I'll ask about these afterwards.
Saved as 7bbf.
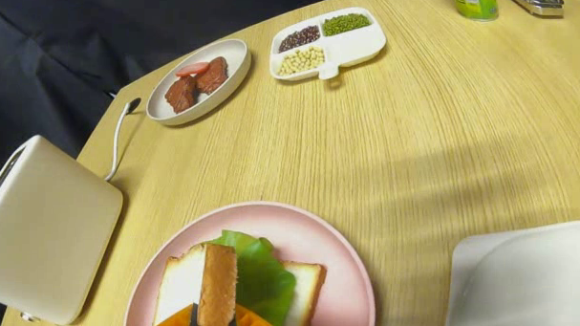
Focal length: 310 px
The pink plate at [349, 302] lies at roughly 0.18 m from the camera.
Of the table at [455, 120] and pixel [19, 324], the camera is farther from pixel [19, 324].
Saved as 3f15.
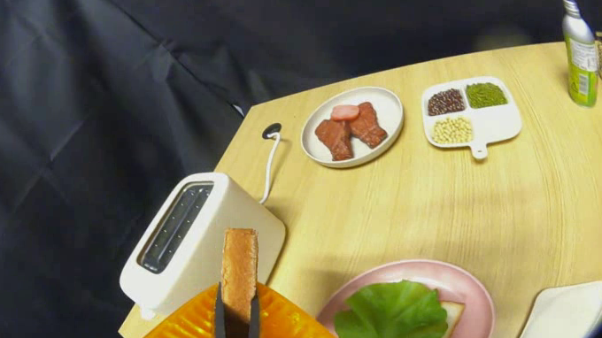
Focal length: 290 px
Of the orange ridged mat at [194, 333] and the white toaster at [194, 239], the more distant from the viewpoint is the white toaster.
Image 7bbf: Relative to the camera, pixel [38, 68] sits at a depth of 0.77 m.
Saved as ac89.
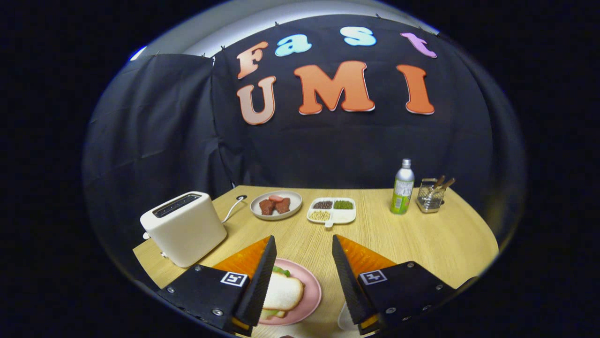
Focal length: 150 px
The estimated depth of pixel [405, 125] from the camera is 0.56 m.
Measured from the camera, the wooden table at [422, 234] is 0.30 m away.
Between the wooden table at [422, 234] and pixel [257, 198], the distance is 0.62 m.
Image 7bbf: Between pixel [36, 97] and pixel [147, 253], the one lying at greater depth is pixel [36, 97].
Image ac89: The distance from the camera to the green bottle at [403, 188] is 0.38 m.
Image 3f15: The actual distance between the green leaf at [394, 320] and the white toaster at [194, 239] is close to 0.24 m.
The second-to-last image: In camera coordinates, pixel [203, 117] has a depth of 1.07 m.
